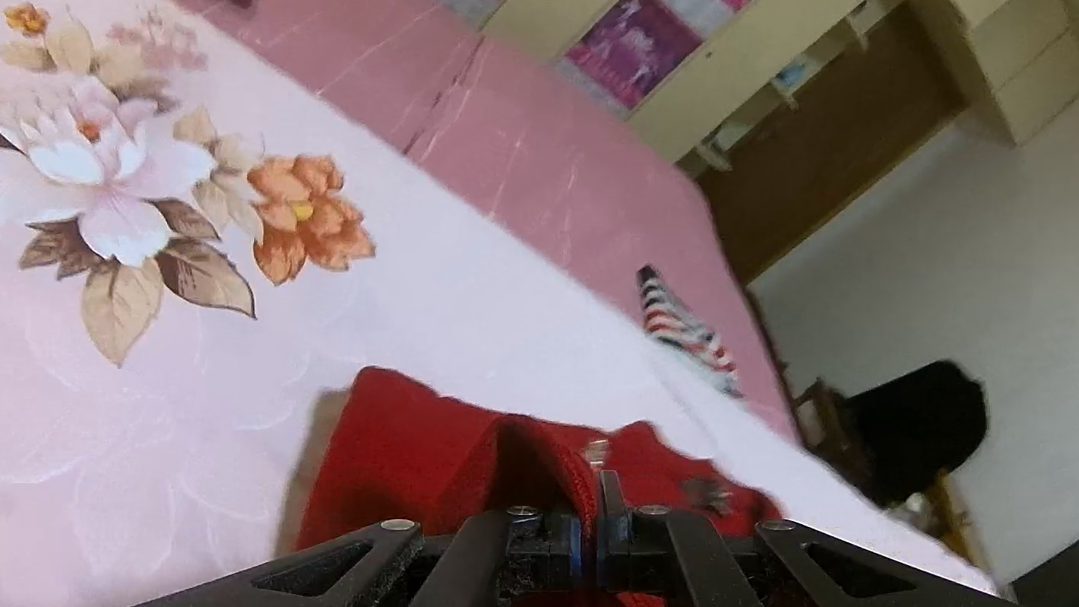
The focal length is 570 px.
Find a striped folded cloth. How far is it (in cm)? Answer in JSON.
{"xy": [684, 328], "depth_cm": 111.7}
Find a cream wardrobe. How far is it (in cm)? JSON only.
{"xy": [770, 11], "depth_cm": 211.4}
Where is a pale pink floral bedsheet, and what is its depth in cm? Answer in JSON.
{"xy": [205, 293], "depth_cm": 17.3}
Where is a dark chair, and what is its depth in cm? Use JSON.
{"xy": [919, 430], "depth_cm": 225.5}
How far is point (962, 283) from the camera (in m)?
2.539
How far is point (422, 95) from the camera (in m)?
1.070
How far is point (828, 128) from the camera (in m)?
2.965
